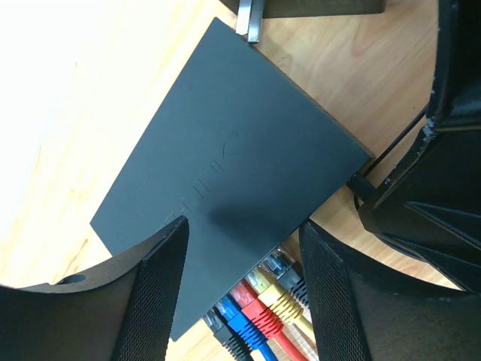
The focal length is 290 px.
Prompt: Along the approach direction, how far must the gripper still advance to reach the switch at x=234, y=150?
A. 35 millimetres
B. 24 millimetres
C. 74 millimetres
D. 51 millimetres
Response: B

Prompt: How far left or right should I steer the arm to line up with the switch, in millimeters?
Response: left: 5 millimetres

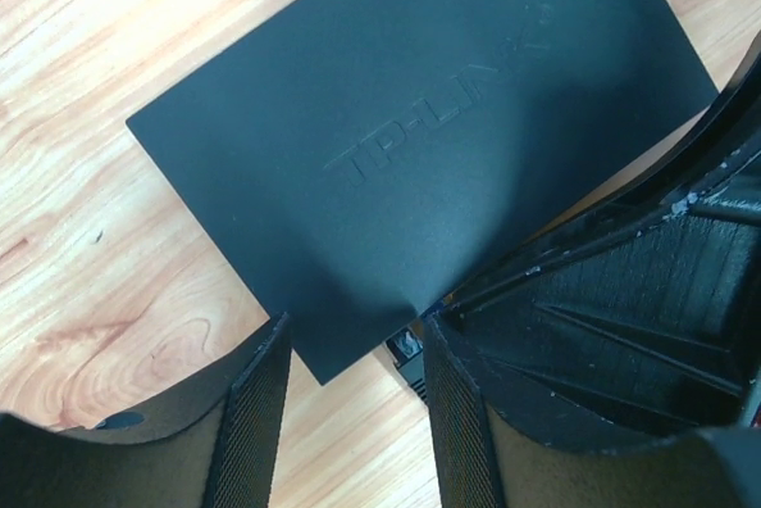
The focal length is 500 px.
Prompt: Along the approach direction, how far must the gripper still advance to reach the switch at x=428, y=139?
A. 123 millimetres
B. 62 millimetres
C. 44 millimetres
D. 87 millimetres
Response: C

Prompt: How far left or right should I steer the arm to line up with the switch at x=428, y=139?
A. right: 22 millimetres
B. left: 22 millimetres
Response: A

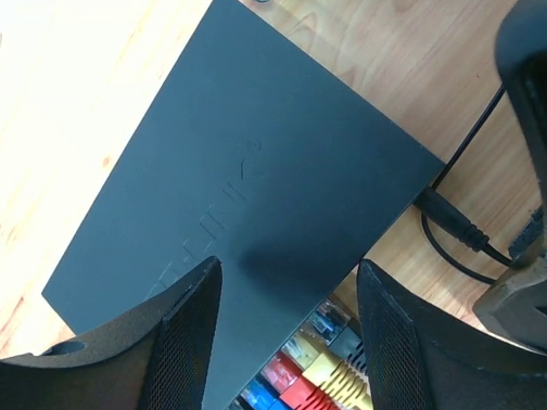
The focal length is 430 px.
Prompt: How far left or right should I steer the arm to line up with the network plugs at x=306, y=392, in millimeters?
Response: right: 7 millimetres

